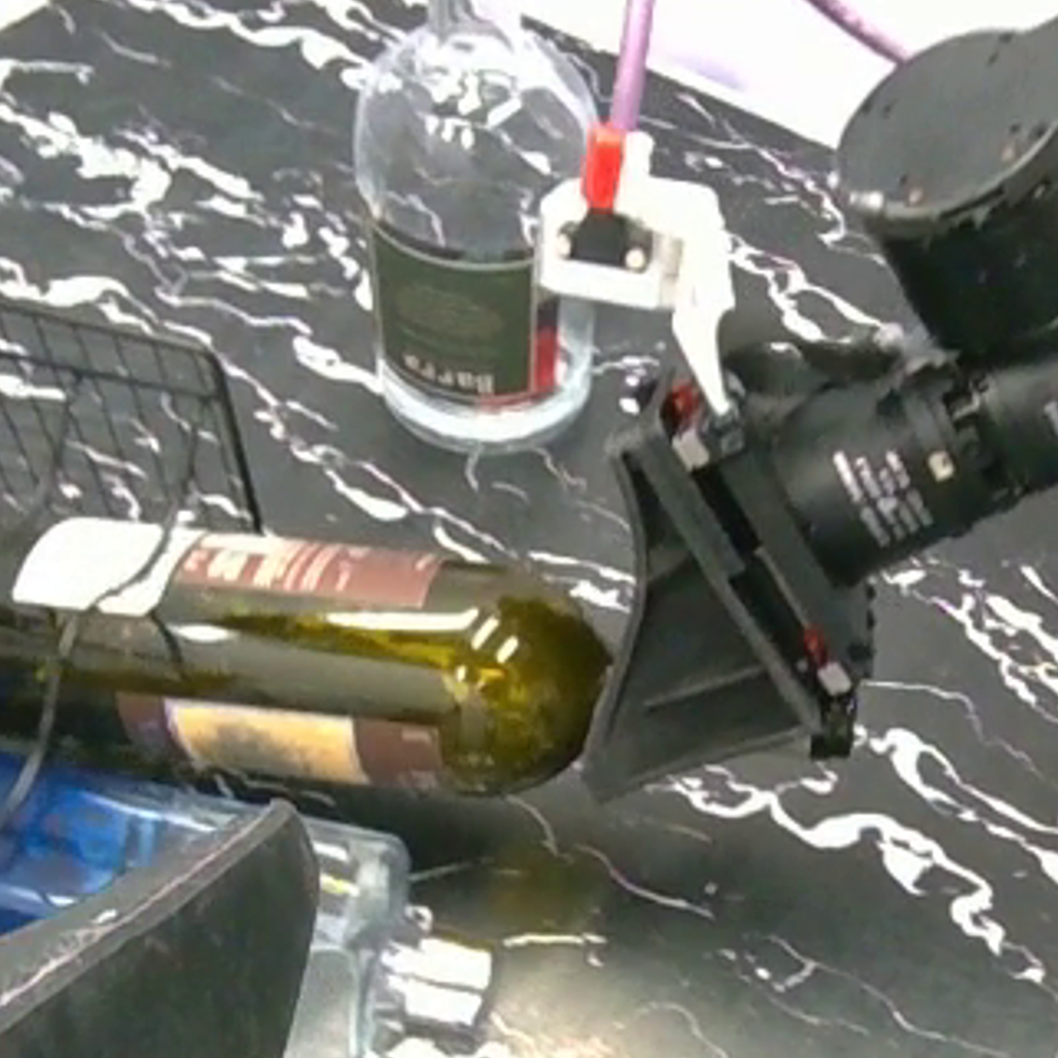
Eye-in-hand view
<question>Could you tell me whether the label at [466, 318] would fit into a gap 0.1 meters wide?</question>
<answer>yes</answer>
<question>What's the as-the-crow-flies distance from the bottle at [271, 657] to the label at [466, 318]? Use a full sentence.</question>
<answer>The bottle at [271, 657] and the label at [466, 318] are 188 millimeters apart.</answer>
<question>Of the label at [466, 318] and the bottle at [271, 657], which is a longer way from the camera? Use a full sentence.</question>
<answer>Ranking the label at [466, 318] and the bottle at [271, 657] by depth, the farther comes out as the label.</answer>
